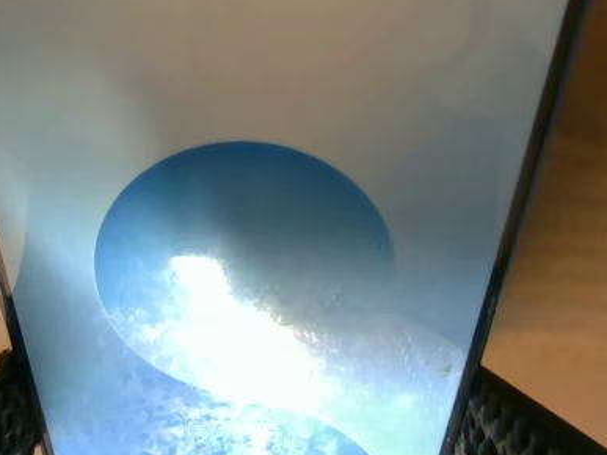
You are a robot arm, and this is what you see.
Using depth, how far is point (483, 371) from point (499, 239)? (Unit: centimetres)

3.1

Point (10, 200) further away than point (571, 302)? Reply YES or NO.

NO.

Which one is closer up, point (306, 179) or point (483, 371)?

point (306, 179)

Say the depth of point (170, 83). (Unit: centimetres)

6.0

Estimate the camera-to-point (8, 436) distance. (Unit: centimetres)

8.2

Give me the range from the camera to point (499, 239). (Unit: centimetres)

7.4

